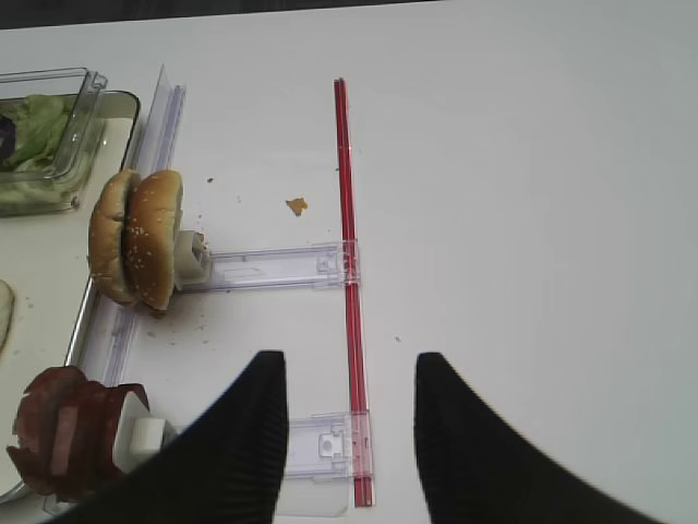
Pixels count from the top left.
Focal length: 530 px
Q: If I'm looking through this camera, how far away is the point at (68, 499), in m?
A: About 0.275 metres
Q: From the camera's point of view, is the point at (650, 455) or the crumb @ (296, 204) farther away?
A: The crumb @ (296, 204)
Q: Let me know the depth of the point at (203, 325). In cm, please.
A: About 37.8 centimetres
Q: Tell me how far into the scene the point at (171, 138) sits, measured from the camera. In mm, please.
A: About 491 millimetres
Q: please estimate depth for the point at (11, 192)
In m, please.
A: About 0.418 metres
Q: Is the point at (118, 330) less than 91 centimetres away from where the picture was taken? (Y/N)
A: Y
